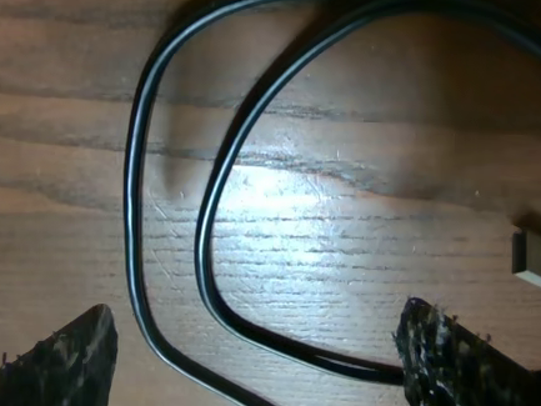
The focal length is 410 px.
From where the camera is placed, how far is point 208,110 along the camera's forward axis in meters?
0.099

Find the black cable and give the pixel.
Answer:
[134, 188]

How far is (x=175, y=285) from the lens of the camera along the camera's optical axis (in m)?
0.136

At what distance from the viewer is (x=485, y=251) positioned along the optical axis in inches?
4.59

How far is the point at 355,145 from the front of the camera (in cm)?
10.1

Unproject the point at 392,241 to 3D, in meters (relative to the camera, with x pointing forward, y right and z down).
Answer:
(0.117, 0.035, 0.011)

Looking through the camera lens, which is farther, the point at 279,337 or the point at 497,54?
the point at 279,337

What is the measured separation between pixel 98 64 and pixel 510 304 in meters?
0.135

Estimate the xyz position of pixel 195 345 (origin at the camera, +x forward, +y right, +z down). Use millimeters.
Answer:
(153, -29, 54)

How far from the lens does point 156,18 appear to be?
3.44 inches

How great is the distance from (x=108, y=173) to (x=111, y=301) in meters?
0.055

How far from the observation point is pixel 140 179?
4.40 inches

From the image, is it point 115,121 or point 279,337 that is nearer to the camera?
point 115,121

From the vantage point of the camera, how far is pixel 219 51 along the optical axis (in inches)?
3.56

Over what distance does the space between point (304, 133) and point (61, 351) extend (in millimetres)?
70

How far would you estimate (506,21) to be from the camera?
82 mm

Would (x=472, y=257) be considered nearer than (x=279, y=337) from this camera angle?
Yes

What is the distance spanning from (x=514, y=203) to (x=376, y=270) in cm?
4.1
